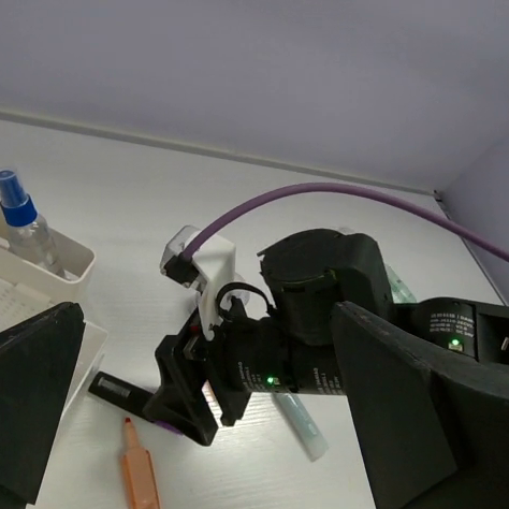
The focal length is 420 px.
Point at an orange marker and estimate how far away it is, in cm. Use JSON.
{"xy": [136, 462], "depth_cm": 38.2}
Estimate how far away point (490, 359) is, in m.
0.240
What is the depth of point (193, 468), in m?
0.409
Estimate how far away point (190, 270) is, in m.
0.299
